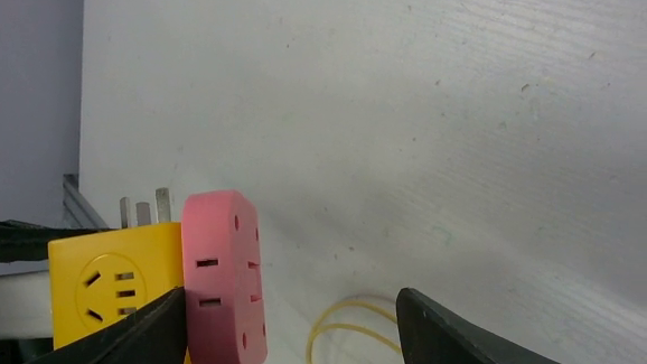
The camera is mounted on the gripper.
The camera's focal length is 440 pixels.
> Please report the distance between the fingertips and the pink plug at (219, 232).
About 0.033 metres.
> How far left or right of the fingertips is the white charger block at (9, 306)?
Just about 0.115 metres left.
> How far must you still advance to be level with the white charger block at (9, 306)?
0.012 metres or so.
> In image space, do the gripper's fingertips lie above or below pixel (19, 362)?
The gripper's fingertips appear above pixel (19, 362) in the camera image.
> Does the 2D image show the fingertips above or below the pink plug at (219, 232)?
The fingertips appear below the pink plug at (219, 232) in the 2D image.
